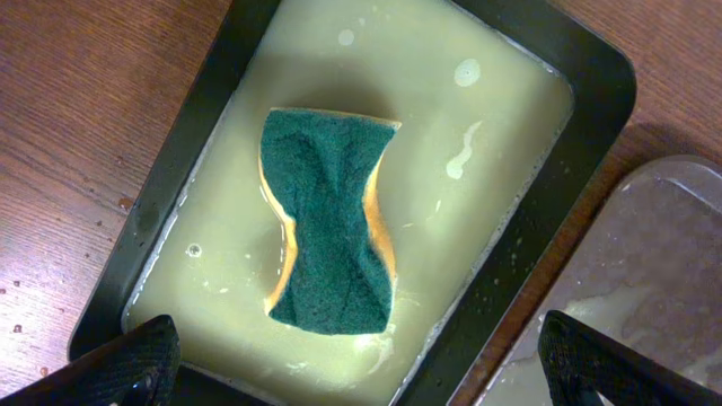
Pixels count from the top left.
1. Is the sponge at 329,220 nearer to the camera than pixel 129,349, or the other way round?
Pixel 129,349.
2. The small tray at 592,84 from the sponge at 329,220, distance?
About 16.0cm.
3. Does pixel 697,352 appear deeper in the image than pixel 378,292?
Yes.
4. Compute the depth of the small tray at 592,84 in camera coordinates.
About 19.7cm.
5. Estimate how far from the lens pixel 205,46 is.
About 19.4cm.
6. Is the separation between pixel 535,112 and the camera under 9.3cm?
No.
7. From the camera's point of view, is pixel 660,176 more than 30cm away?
No.
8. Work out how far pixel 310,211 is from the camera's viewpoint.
About 18.2cm.
